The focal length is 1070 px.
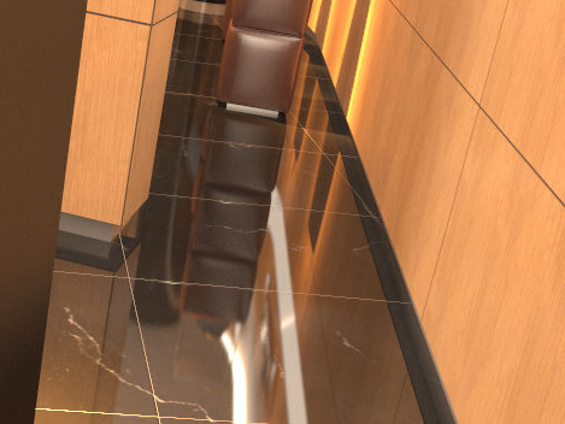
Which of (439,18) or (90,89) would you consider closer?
(90,89)

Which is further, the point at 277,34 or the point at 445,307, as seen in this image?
the point at 277,34

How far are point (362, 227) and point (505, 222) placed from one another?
1985 millimetres

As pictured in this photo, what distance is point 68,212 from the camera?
4.34 metres

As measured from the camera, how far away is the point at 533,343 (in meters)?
2.83

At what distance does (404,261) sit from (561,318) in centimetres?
180

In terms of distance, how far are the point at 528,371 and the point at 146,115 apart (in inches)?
80.4

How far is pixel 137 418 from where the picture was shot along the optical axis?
10.4 feet

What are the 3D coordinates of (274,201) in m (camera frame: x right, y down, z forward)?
(-0.04, -0.05, 5.30)

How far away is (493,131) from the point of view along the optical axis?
139 inches

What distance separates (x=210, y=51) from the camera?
8.44 metres

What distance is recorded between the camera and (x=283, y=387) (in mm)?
3545

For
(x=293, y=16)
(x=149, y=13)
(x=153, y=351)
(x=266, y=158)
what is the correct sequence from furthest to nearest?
(x=293, y=16) → (x=266, y=158) → (x=149, y=13) → (x=153, y=351)

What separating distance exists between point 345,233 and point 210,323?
135 centimetres

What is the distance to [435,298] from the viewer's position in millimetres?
3868

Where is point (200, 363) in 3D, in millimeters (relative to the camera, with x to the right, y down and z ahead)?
(-276, 510, 3582)

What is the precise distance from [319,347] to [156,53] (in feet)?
4.34

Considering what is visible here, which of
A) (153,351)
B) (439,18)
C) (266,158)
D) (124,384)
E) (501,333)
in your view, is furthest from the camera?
(266,158)

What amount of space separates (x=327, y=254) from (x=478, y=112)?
1.25 meters

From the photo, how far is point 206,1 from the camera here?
998 cm

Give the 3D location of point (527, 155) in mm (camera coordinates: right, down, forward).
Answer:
(696, -159, 3149)

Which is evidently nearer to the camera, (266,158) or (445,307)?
(445,307)

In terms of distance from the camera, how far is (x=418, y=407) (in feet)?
11.8
